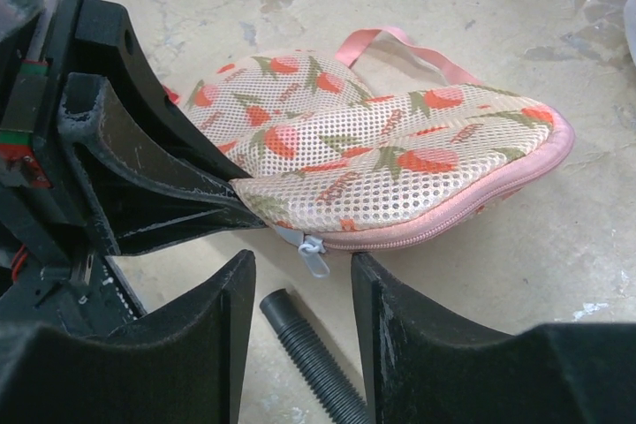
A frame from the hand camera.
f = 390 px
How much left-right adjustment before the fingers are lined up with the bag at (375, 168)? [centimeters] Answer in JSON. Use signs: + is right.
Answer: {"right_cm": 2.9}
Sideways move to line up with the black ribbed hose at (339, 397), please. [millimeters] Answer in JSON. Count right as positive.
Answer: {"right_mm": 22}
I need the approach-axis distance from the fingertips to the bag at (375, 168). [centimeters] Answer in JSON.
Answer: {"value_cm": 2.9}
